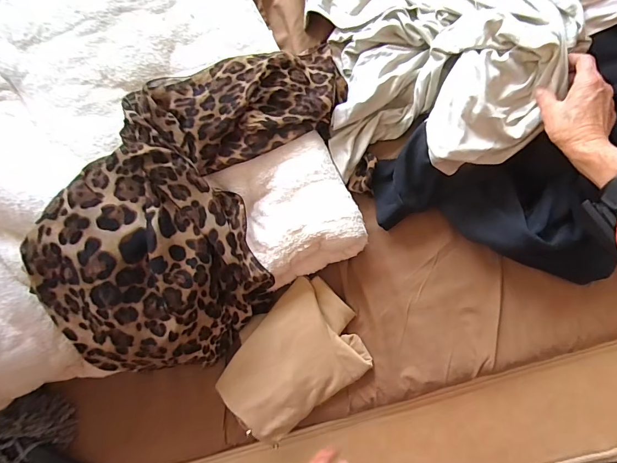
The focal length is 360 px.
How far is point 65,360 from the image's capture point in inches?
22.62

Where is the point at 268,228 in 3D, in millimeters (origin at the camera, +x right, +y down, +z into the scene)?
(-59, -5, 568)

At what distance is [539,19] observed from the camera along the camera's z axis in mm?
410

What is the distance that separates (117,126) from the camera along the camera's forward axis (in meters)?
0.536

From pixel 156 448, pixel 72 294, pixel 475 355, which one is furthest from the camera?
pixel 156 448

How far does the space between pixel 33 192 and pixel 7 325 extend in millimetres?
180

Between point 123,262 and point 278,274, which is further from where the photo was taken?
point 278,274

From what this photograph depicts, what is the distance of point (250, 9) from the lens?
0.593 m

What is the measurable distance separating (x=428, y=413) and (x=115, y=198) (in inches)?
23.35

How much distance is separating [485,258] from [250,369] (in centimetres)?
41.8

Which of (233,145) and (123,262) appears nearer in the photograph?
(123,262)

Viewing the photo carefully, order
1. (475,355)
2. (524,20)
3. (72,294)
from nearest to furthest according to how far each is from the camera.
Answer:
(524,20), (72,294), (475,355)

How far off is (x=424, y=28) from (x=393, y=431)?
0.656 metres

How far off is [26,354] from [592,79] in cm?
79.6

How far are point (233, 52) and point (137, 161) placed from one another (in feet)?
0.708

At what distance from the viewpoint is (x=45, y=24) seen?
1.796ft

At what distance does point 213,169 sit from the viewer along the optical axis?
556 mm

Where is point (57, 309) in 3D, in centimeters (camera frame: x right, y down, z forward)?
(-32.3, 10.1, 51.1)

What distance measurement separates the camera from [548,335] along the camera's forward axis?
53.8 cm

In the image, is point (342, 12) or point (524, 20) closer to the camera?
point (524, 20)

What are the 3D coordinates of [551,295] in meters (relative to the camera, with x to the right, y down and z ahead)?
(0.382, 0.100, 0.534)

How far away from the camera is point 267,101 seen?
54.4cm

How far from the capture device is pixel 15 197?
504 millimetres
